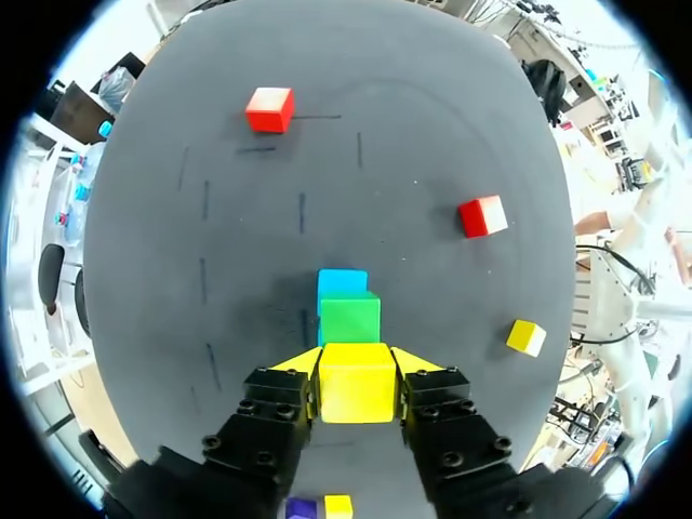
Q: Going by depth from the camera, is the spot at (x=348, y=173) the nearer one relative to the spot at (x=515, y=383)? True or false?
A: true
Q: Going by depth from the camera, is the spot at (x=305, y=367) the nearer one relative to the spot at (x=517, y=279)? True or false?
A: true
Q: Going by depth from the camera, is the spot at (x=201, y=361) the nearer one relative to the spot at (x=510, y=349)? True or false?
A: true
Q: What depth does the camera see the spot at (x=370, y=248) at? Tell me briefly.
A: Around 176 mm.
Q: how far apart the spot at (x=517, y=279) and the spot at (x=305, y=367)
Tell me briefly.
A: Straight line: 228 mm.
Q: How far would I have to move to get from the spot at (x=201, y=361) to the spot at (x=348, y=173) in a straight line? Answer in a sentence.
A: I get 205 mm.
